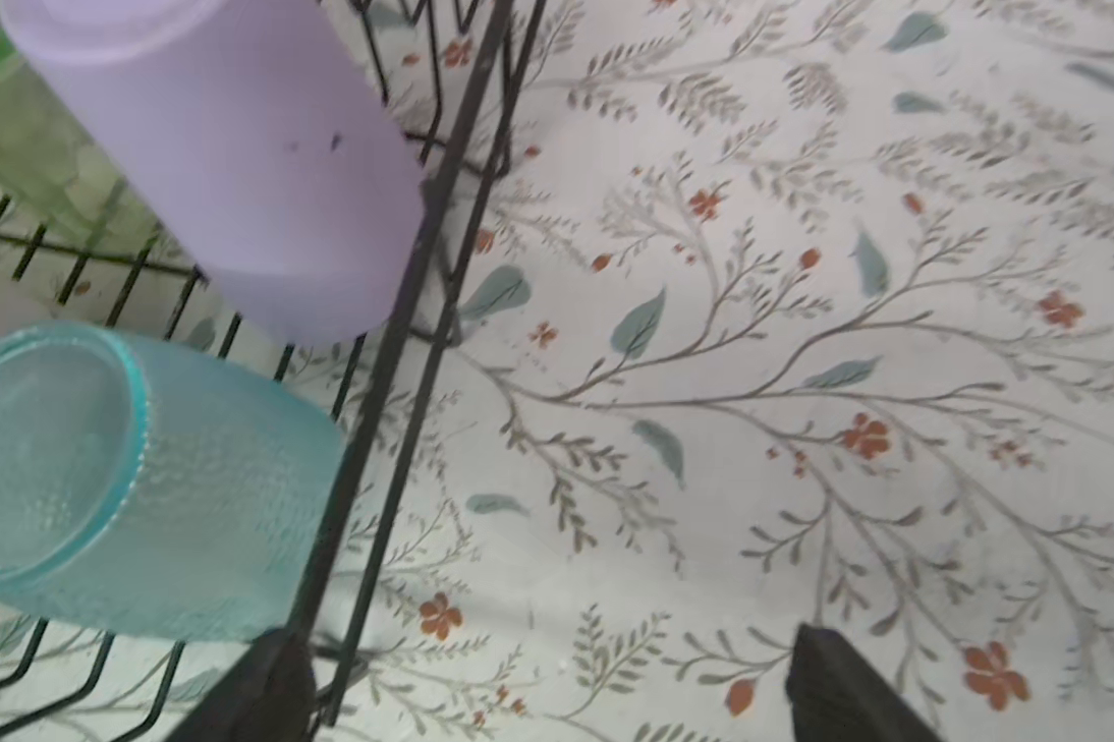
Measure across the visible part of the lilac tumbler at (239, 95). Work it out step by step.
Physical size ≈ 6.5 cm
Edge pixels: (130, 183), (329, 24)
Apparent size = sqrt((329 - 130)^2 + (183 - 24)^2) = 255 px
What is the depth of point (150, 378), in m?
0.156
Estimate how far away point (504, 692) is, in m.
0.226
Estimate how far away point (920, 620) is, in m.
0.224
